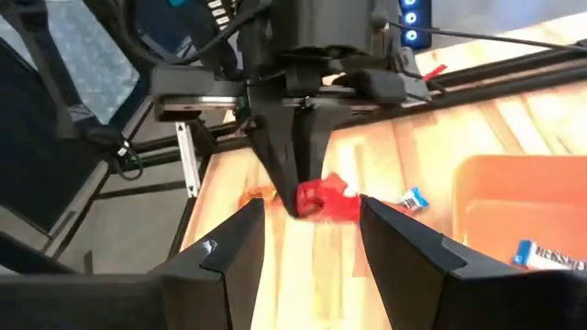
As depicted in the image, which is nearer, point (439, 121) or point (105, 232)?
point (439, 121)

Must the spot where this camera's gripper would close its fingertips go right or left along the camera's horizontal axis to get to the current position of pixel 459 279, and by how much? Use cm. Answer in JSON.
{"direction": "right", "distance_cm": 2.2}

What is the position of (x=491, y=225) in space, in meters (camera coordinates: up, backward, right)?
(-0.075, -0.358, 0.242)

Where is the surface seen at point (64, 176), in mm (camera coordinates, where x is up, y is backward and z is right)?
(-93, -2208, -1710)

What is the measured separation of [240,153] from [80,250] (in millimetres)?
1848

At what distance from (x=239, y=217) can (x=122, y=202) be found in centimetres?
230.3

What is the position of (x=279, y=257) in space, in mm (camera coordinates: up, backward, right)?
(-135, -431, -19)

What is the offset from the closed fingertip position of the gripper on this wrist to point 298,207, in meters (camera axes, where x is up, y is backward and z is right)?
(-0.009, -0.082, -0.007)

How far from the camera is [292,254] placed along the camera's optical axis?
0.43 meters

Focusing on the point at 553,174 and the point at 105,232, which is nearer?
the point at 553,174

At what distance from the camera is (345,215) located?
0.15 m

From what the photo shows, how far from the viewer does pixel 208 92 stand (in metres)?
0.17

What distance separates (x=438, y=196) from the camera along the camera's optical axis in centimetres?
41.1

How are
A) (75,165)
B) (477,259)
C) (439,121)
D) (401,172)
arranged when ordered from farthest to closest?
1. (75,165)
2. (439,121)
3. (401,172)
4. (477,259)

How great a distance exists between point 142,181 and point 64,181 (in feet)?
2.05

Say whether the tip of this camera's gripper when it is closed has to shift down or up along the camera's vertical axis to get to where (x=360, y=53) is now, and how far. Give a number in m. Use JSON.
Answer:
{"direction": "up", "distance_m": 0.082}

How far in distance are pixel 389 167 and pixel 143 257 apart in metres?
1.62

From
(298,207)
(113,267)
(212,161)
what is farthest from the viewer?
(113,267)

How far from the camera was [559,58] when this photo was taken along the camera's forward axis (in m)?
0.48

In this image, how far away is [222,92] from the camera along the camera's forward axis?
7.58 inches

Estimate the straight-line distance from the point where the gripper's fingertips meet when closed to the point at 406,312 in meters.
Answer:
0.04

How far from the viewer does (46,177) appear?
209.0 cm

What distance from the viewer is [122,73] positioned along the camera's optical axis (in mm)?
2788

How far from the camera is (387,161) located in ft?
1.57

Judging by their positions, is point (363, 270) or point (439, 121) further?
point (439, 121)

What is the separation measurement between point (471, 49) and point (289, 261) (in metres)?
0.54

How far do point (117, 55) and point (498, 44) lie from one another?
3079 mm
